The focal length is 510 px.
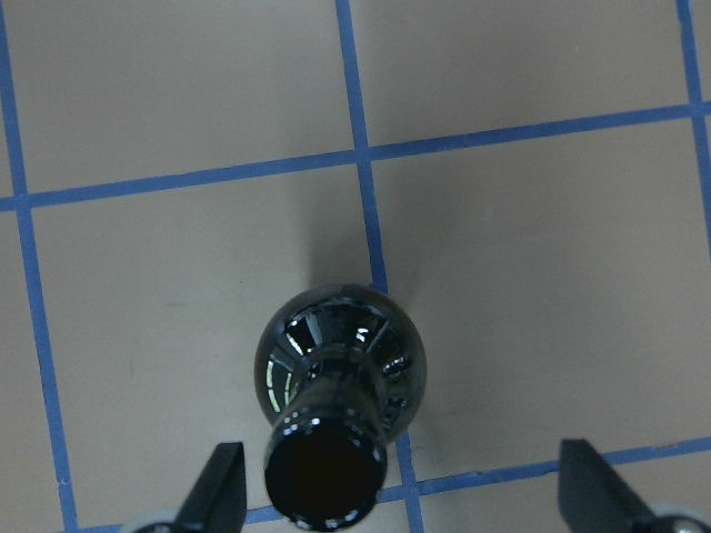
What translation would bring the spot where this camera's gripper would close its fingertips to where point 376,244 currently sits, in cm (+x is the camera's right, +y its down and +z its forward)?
(-0.1, -7.3, 20.2)

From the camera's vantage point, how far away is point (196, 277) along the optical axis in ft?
1.182

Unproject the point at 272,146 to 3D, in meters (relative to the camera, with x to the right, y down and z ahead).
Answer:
(-0.061, -0.084, 0.360)

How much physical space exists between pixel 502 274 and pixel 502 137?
9.7 cm

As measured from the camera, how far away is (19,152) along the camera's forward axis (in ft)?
1.169

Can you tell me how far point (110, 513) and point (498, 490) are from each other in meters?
0.276

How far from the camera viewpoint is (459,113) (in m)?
0.362

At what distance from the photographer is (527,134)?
14.28 inches

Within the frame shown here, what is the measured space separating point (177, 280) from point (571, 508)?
0.294 m

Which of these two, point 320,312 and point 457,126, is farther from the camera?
point 457,126

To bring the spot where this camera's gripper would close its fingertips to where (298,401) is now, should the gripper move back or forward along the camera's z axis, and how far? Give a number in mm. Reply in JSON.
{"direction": "back", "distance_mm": 30}

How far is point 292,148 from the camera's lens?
36.0 cm

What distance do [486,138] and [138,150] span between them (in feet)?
0.799

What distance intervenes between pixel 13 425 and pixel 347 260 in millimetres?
262

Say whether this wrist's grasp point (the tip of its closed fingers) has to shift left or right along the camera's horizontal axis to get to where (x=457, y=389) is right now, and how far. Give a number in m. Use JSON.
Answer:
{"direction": "right", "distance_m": 0.057}

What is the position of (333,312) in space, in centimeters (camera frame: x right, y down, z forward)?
(-1.0, 1.8, 20.1)

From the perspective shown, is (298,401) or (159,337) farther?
(159,337)

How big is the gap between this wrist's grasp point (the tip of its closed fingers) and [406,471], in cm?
22.4

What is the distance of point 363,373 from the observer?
171 millimetres

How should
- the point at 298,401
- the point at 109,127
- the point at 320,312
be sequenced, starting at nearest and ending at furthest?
the point at 298,401 < the point at 320,312 < the point at 109,127

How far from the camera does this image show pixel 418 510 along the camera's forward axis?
1.202 feet

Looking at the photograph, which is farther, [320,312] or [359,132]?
[359,132]

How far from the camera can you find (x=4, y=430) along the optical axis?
36.0 centimetres

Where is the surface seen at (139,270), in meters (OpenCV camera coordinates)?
(-0.155, 0.003, 0.359)

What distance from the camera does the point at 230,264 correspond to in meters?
0.360

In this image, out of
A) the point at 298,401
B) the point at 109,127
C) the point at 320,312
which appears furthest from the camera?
the point at 109,127

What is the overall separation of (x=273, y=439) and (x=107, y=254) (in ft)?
0.958
